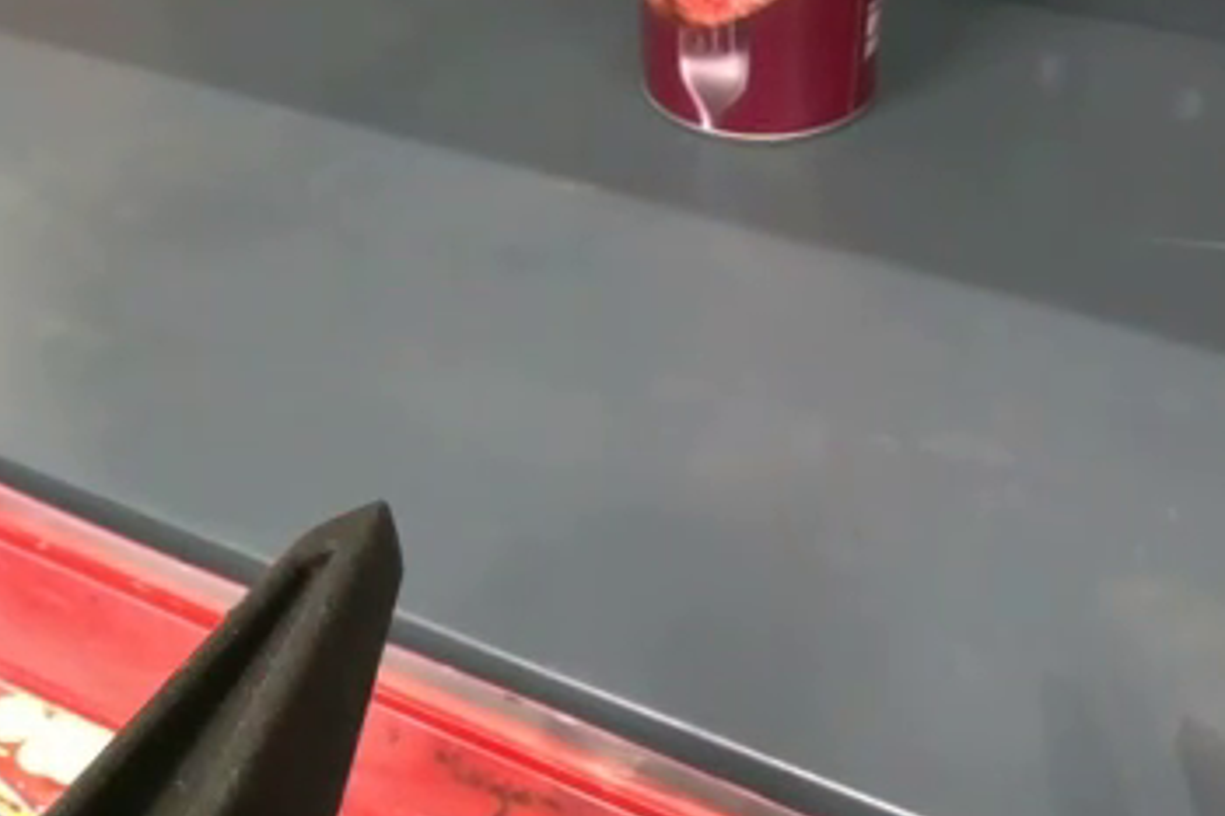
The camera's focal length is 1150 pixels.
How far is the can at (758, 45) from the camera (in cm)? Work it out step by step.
Real size: about 5.6 cm
Endpoints: (642, 45), (876, 45)
Size in the image = 876 - 642 = 234 px
Depth = focal length * real size / size in the image = 1150 * 5.6 / 234 = 27.5 cm
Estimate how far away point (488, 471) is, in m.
0.202
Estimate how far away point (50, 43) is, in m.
0.295
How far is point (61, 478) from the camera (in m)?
0.202
